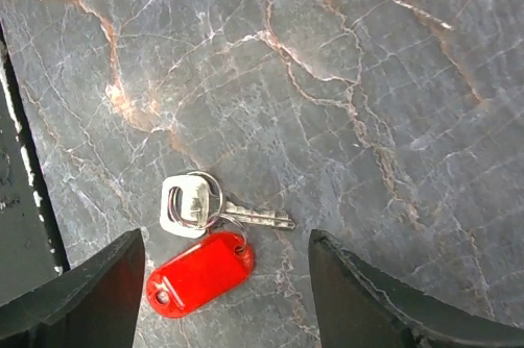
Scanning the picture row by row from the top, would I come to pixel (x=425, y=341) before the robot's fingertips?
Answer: No
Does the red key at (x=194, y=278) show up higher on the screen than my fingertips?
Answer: No
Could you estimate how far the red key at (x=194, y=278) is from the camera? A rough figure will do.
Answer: About 7 inches
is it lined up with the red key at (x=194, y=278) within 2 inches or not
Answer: Yes
